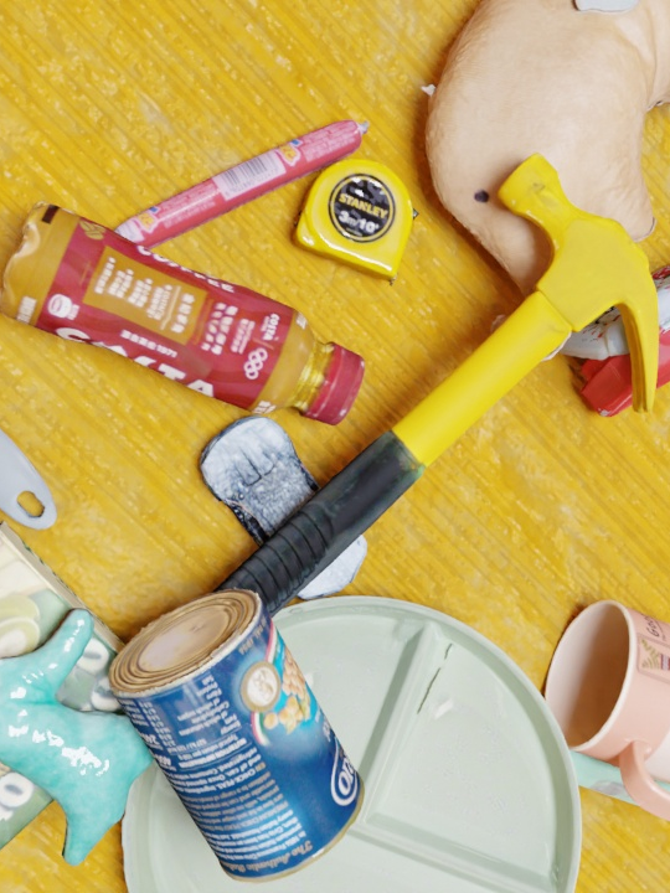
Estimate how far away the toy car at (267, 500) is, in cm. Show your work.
Endpoints: (222, 430), (348, 586)
Actual span ≈ 10.3 cm
Span in the image = √((348 - 222)² + (586 - 430)²) = 201 px
Focal length ≈ 1140 px
Depth = focal length · actual span / span in the image = 1140 · 10.3 / 201 = 58.4 cm
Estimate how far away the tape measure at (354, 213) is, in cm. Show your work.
Endpoints: (308, 191), (410, 232)
Actual span ≈ 5.8 cm
Span in the image = √((410 - 308)² + (232 - 191)²) = 110 px
Depth = focal length · actual span / span in the image = 1140 · 5.8 / 110 = 60.1 cm
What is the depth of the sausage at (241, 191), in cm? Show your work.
Endpoints: (123, 237), (368, 124)
Actual span ≈ 13.8 cm
Span in the image = √((368 - 123)² + (237 - 124)²) = 270 px
Depth = focal length · actual span / span in the image = 1140 · 13.8 / 270 = 58.3 cm
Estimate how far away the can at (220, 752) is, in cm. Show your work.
Endpoints: (169, 612), (308, 863)
Actual span ≈ 12.9 cm
Span in the image = √((308 - 169)² + (863 - 612)²) = 287 px
Depth = focal length · actual span / span in the image = 1140 · 12.9 / 287 = 51.2 cm
